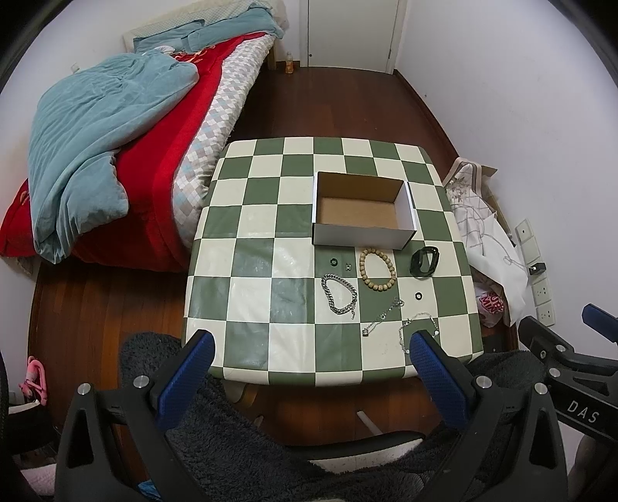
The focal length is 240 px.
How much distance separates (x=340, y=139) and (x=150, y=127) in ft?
1.986

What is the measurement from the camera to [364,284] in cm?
41.5

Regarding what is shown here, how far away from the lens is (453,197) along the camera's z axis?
81.2 centimetres

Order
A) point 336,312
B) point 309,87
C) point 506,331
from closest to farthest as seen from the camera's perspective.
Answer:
1. point 336,312
2. point 506,331
3. point 309,87

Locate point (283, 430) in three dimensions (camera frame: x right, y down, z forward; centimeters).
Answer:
(-9.5, 57.7, 66.0)

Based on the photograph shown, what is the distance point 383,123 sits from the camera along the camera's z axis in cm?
134.6

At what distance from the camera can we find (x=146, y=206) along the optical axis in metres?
0.467

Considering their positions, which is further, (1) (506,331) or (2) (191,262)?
(1) (506,331)

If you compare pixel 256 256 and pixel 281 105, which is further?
pixel 281 105

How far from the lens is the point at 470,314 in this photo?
1.282 feet

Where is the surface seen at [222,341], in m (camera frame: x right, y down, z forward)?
(-0.150, 0.135, 0.367)

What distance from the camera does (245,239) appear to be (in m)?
0.447

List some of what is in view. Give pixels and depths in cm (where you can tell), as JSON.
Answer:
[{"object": "checkered table", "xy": [270, 216], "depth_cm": 47.1}, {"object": "dark fuzzy garment", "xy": [232, 444]}, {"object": "wooden bead bracelet", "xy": [377, 263]}, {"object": "door", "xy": [351, 31]}, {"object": "disc-link chain", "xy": [419, 328]}, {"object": "black wristband", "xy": [425, 263], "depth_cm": 43.5}]

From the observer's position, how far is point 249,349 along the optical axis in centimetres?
36.4

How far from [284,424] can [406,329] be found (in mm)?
584

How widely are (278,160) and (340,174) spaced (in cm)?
19.3

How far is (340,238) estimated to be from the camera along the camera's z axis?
419 millimetres

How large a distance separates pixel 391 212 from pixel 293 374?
0.371m
